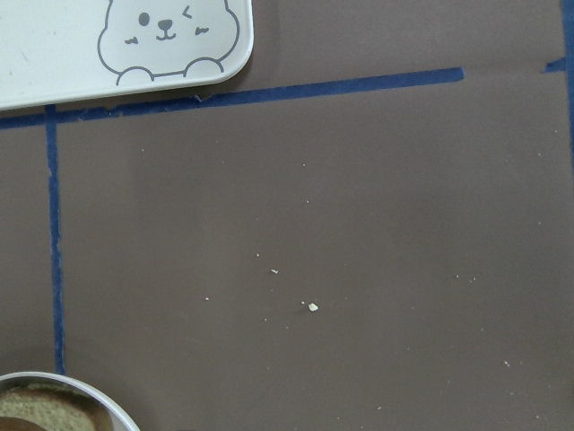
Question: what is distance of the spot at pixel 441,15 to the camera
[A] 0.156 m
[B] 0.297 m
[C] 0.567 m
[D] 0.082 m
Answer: B

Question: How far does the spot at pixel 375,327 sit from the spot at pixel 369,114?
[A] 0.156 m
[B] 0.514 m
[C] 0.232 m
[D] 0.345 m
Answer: A

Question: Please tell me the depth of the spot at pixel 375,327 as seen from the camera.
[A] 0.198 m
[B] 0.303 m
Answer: B

